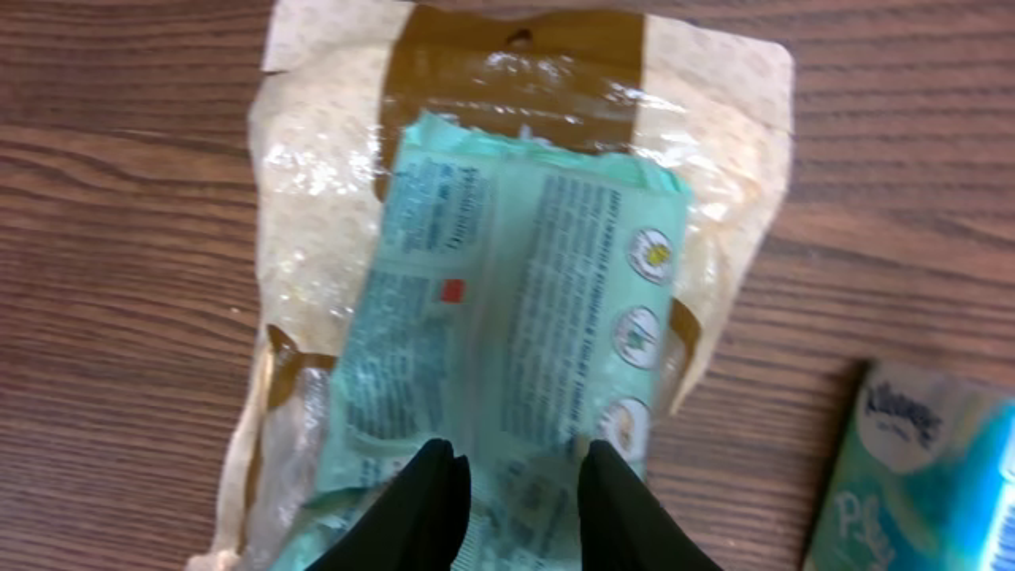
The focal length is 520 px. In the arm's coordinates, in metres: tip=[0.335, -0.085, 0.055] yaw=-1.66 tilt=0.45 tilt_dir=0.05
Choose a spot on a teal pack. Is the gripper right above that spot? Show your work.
Teal pack: at (917, 513)
Going straight down, the gripper lands at: (519, 395)
Gap right in the image ≈ 0.090 m
Gap up in the image ≈ -0.016 m
Image right, in the arm's axes = (cos(yaw), sin(yaw)) = (cos(-1.66), sin(-1.66)) = (-0.089, -0.996)
Image up, in the arm's axes = (-sin(yaw), cos(yaw)) = (0.996, -0.089)
Move = gap right × image right + gap up × image up = 0.090 × (-0.089, -0.996) + (-0.016) × (0.996, -0.089) = (-0.024, -0.088) m
New position = tip + move = (0.335, -0.085) + (-0.024, -0.088) = (0.311, -0.173) m
Distance to move = √((-0.024)² + (-0.088)²) = 0.091 m
Lined up (within 0.02 m)? 0.091 ≥ 0.02, so no
